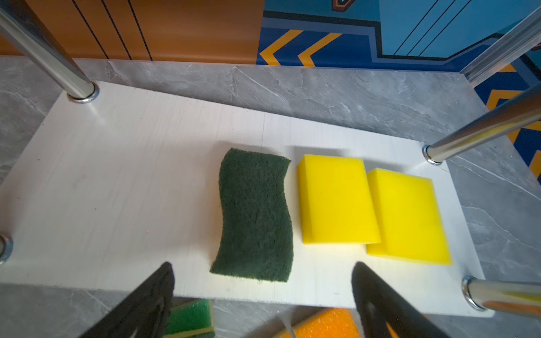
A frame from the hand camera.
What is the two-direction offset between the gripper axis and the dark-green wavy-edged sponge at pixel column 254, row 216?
7 millimeters left, 29 millimeters down
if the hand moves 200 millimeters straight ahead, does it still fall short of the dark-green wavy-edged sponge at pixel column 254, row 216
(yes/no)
No
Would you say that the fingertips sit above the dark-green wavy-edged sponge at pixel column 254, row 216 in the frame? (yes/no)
No
